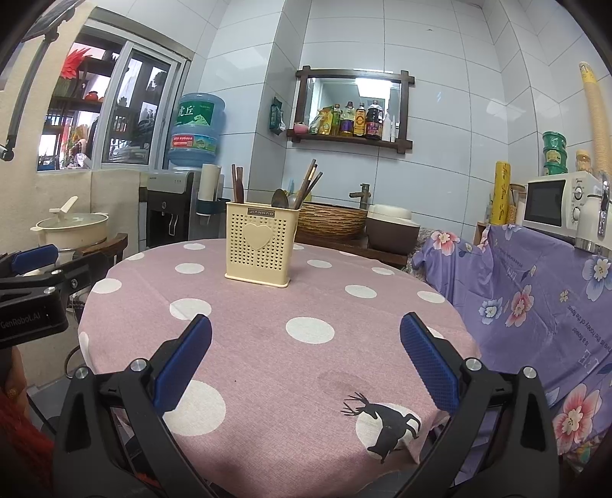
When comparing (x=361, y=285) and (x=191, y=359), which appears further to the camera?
(x=361, y=285)

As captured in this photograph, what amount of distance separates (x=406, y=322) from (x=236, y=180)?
0.465 meters

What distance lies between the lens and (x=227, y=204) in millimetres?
431

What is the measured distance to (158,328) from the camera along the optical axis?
25.5 cm

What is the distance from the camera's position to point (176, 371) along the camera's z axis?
2.69 inches

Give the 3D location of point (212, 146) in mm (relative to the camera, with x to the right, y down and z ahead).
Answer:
(-466, -508, 1043)

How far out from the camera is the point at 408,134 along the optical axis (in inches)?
47.19

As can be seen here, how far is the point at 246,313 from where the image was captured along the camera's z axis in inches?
13.55

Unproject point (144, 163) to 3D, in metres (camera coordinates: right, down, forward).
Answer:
(-0.880, -0.459, 1.005)

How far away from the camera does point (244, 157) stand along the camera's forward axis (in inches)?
43.80

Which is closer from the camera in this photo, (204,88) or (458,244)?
(458,244)

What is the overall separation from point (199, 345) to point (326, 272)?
501 mm

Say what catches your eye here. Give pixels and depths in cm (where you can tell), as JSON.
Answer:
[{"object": "round pink polka-dot table", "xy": [275, 345], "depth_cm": 27.7}, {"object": "microwave", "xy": [559, 207]}, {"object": "basket", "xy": [333, 220], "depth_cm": 101.4}, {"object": "cream perforated utensil holder", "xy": [261, 245], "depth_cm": 44.4}, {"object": "purple floral cloth", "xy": [536, 299]}]

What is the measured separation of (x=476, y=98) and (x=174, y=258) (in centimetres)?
181.1

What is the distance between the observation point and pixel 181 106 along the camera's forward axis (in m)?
0.892

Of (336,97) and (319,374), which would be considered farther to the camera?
(336,97)

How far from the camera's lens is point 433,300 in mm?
470

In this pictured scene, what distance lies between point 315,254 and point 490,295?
2.630 feet
